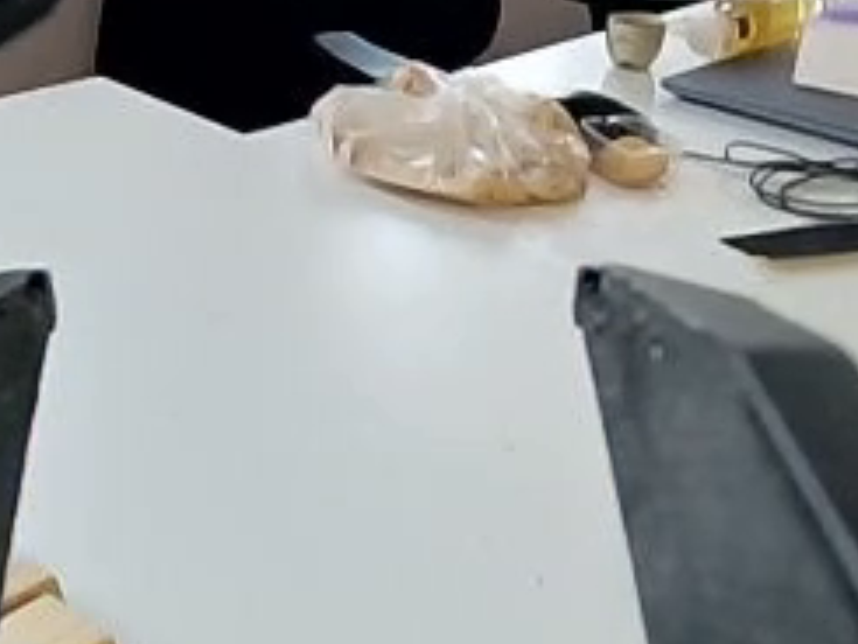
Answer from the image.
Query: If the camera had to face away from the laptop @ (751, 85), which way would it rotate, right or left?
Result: Left.
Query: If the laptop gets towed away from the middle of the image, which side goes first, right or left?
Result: Right.
